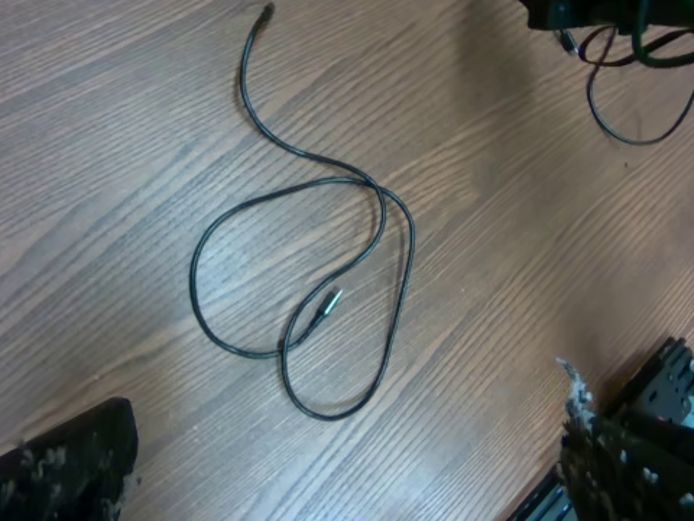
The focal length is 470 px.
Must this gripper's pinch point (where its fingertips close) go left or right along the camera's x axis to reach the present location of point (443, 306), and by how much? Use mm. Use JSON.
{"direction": "right", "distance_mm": 98}

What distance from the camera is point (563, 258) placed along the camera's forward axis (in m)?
0.538

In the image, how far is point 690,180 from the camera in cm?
62.1

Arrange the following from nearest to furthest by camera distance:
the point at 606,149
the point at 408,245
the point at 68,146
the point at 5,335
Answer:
the point at 5,335 → the point at 68,146 → the point at 408,245 → the point at 606,149

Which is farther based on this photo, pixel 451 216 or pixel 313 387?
pixel 451 216

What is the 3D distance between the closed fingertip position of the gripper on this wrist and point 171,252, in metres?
0.339

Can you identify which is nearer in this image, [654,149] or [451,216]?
[451,216]

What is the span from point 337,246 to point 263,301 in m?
0.086

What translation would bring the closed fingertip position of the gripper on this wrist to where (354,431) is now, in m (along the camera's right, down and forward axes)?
(0.007, 0.127, 0.346)

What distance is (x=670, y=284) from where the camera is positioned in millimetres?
595

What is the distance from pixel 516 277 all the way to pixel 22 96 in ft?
1.600

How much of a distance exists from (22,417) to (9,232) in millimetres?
140

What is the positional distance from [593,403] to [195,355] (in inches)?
17.53

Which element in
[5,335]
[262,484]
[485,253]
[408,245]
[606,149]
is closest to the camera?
[5,335]

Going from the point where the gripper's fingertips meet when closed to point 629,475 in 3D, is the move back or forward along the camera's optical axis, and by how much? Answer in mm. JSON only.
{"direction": "back", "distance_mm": 22}

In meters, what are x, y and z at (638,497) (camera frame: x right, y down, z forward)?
(0.045, 0.037, 0.071)

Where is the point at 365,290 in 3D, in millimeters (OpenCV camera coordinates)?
(17, 29, 454)

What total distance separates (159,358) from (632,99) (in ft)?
2.069

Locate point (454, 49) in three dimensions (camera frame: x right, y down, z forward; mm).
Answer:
(117, -229, 507)

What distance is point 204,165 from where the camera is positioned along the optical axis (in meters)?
0.411

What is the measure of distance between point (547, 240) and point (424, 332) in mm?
188

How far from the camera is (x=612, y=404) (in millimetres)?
543

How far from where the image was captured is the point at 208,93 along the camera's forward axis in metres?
0.417

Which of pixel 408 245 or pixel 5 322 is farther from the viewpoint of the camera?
pixel 408 245

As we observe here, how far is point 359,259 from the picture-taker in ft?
1.477

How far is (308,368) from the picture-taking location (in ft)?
1.412

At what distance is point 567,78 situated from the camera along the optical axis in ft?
1.834
